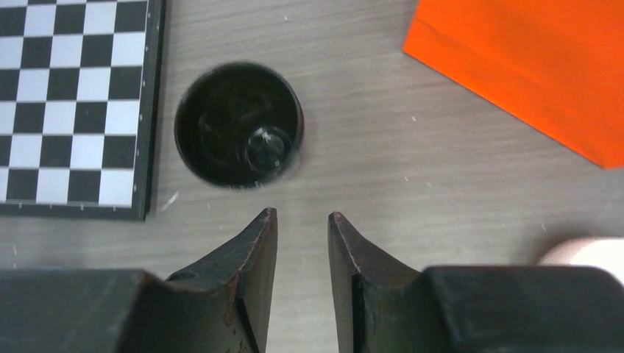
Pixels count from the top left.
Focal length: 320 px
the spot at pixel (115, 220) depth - 31.1 centimeters
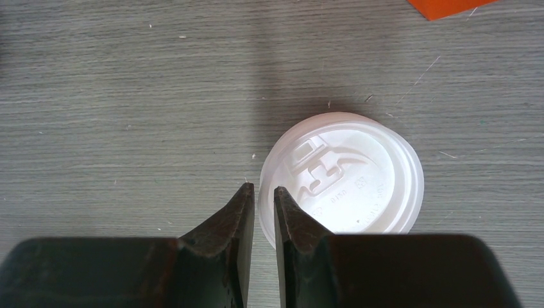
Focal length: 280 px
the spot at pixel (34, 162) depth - 21.9 centimeters
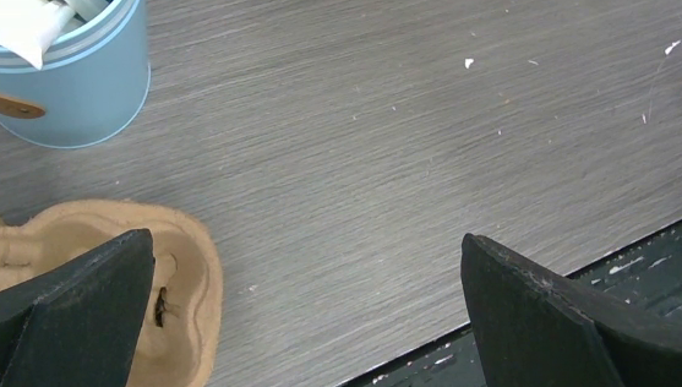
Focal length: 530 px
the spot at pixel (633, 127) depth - 49.1 centimeters
